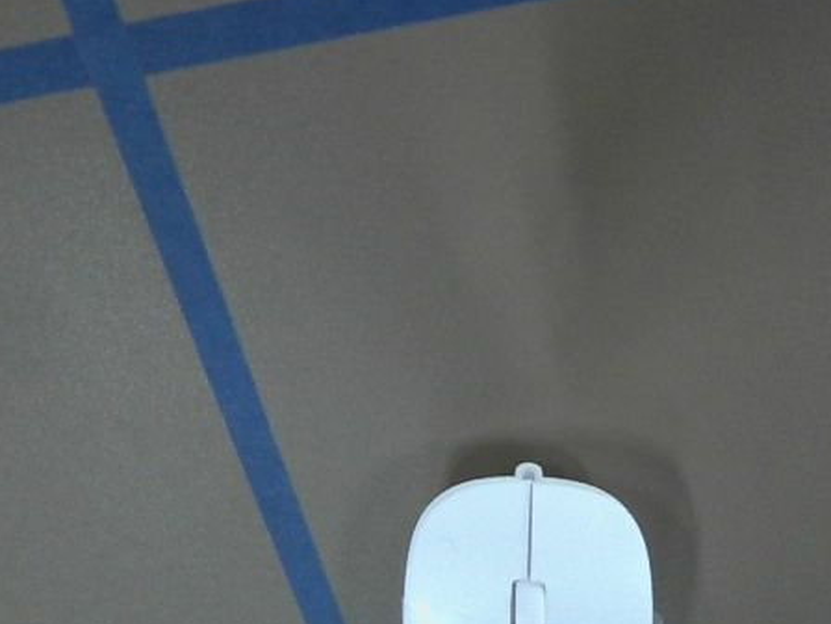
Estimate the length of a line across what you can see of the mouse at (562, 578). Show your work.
True size: about 5.5 cm
Endpoints: (405, 578), (650, 578)
Size in the image = 650 - 405 = 245 px
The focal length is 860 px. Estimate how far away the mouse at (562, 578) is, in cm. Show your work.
Depth = focal length * true size / size in the image = 860 * 5.5 / 245 = 19.3 cm
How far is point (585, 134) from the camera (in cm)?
17.0
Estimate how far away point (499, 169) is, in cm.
17.3
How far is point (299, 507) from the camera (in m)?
0.209
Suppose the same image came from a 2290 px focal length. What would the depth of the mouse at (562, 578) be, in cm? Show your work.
Depth = focal length * true size / size in the image = 2290 * 5.5 / 245 = 51.4 cm
